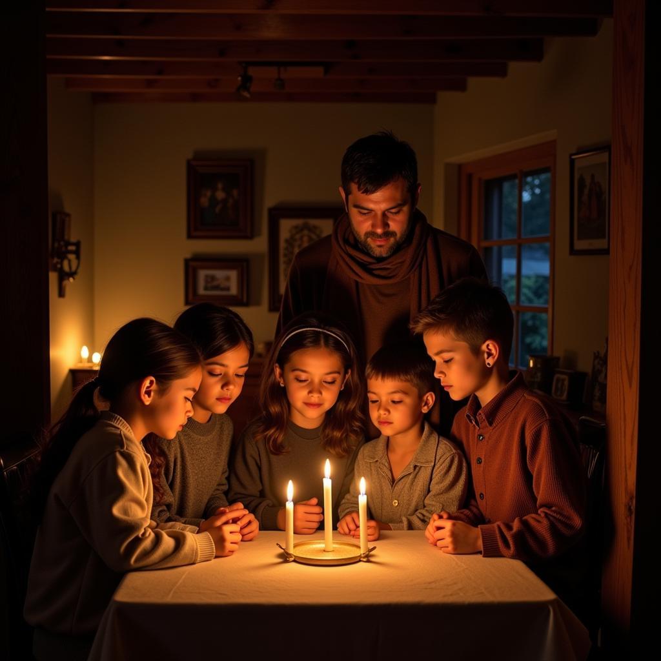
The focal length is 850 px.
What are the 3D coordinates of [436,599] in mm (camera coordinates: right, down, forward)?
(189, 480, 1514)

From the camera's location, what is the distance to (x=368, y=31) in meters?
4.12

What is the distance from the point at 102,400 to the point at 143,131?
459cm

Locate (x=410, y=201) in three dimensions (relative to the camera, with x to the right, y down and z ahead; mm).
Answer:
(219, -352, 2311)

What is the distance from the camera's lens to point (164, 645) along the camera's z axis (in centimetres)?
148

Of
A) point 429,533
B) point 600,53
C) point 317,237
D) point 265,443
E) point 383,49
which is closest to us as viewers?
point 429,533

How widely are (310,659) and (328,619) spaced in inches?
3.1

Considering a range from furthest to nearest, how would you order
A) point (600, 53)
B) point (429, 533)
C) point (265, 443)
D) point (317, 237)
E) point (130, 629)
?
point (317, 237) → point (600, 53) → point (265, 443) → point (429, 533) → point (130, 629)

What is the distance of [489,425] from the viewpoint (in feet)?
6.74

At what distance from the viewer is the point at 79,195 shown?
225 inches

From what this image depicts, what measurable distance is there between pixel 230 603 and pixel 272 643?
10 centimetres

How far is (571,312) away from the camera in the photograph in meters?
4.25

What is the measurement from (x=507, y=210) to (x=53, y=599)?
4.11m

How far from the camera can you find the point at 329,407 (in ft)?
7.38

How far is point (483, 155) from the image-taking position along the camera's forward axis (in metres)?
5.32

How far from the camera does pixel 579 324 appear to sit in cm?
416

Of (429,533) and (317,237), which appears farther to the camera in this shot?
(317,237)

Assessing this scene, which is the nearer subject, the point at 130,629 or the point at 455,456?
the point at 130,629

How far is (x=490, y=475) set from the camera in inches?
80.5

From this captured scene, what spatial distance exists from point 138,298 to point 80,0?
108 inches

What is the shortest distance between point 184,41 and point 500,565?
3.67m

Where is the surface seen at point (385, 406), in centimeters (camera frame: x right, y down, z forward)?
(14, 20, 219)

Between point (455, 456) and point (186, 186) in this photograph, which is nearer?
point (455, 456)
